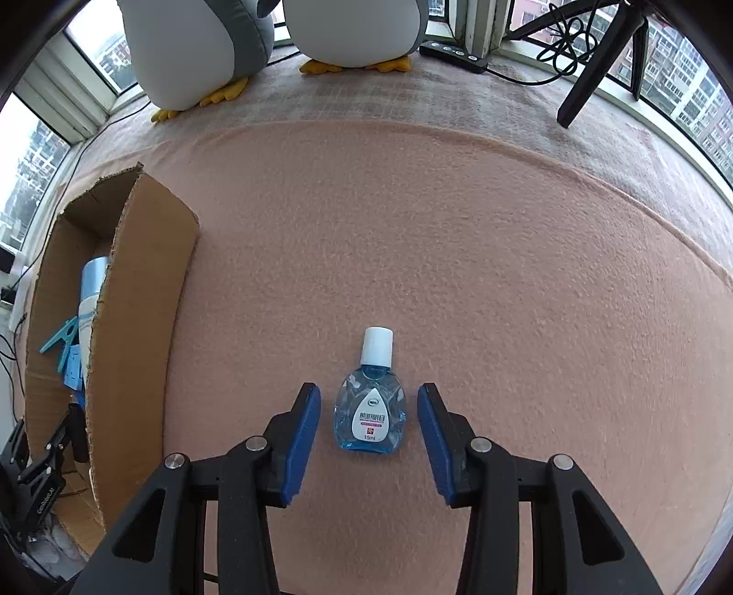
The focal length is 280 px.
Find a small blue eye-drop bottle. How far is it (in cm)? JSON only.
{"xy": [370, 414], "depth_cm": 11.1}
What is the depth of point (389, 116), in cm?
16.6
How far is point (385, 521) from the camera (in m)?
0.115
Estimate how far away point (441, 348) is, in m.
0.130
